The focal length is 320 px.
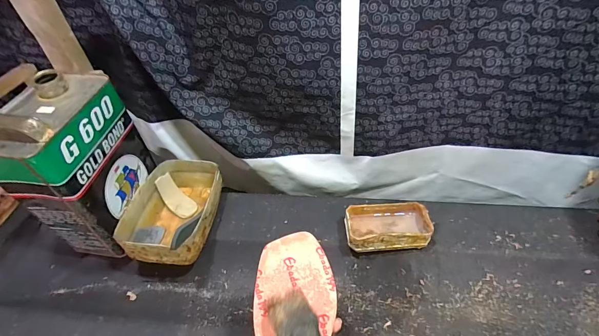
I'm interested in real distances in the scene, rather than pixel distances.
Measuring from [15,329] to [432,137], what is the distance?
0.787 meters

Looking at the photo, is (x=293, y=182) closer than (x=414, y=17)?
No

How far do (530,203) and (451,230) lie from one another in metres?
0.396

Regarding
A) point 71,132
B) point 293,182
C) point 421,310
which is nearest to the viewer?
point 71,132

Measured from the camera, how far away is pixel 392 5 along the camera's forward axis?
1.678 ft

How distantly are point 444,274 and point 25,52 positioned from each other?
88.0 cm

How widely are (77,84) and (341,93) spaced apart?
1.407ft

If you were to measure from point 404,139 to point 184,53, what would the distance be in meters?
0.487

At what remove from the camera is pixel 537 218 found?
0.526 m

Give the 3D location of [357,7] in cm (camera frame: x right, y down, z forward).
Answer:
(9.5, -26.1, 52.2)

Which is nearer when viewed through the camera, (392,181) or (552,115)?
(552,115)

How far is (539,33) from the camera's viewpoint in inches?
21.27

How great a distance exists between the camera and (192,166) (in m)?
0.594

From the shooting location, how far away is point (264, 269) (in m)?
0.337

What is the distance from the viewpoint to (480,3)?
0.522m

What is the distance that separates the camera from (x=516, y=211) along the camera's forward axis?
54.3 centimetres

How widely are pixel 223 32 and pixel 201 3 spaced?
60mm

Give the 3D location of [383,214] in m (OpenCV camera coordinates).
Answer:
(0.137, 0.077, 0.525)

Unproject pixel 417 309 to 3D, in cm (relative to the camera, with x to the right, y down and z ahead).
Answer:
(16.8, 20.2, 45.8)

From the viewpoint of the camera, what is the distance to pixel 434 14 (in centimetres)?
51.9

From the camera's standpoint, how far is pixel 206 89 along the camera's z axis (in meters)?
0.680

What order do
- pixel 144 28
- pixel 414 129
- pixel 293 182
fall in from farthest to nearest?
1. pixel 293 182
2. pixel 414 129
3. pixel 144 28

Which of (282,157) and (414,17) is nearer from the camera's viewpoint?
(414,17)
